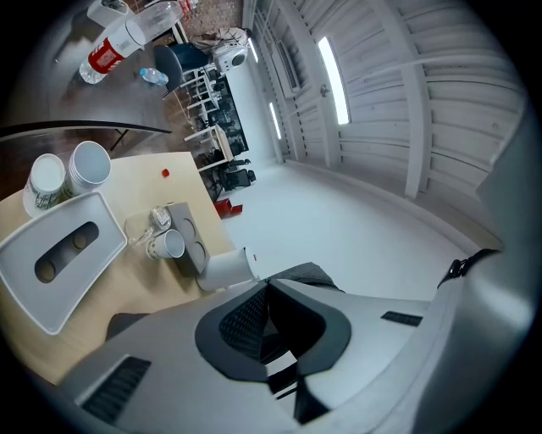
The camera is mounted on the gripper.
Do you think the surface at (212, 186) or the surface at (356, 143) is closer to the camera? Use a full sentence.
Out of the surface at (212, 186) and the surface at (356, 143), closest to the camera is the surface at (356, 143).

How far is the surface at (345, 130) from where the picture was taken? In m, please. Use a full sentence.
The camera sees the surface at (345, 130) at a depth of 2.00 metres.

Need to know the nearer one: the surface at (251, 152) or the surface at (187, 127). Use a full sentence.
Comparing how far the surface at (251, 152) and the surface at (187, 127) are from the camera, the nearer is the surface at (187, 127).

